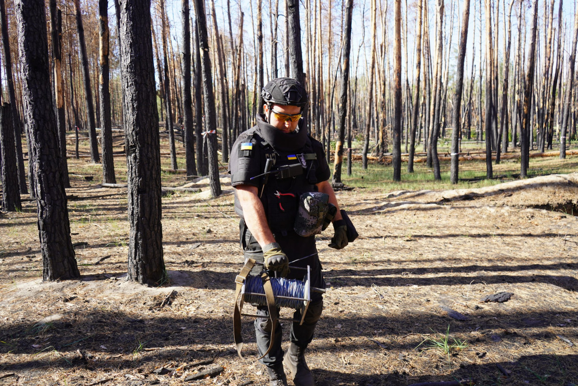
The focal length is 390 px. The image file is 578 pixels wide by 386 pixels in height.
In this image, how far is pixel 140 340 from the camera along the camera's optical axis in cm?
341

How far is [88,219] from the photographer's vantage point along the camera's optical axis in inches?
327

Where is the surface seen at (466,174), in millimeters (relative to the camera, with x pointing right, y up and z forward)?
(6883, 719, 15031)

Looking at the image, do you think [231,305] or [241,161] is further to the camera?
[231,305]

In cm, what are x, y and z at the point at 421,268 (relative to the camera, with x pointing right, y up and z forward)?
(185, -105, 540)

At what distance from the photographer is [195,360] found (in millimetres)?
3145

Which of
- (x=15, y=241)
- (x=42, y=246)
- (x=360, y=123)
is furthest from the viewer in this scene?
(x=360, y=123)

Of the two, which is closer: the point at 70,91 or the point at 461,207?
the point at 461,207

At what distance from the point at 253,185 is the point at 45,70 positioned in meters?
3.53

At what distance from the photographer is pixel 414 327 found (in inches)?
146

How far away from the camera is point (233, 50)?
906 inches

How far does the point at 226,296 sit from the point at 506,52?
2079 centimetres

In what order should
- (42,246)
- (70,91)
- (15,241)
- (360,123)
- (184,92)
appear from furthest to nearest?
(360,123), (70,91), (184,92), (15,241), (42,246)

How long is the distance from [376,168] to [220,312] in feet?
53.6

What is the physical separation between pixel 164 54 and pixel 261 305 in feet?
58.7

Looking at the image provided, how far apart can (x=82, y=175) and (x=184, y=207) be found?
25.4ft

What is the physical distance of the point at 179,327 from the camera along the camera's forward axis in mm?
3680

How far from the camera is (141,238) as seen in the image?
4.37 metres

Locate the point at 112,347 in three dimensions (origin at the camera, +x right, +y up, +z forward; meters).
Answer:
(-1.49, -1.31, 3.29)

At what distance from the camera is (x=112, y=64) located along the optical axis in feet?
109

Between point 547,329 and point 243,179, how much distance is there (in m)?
3.24

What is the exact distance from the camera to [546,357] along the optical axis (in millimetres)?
3162

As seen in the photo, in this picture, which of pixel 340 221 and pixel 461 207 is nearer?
pixel 340 221
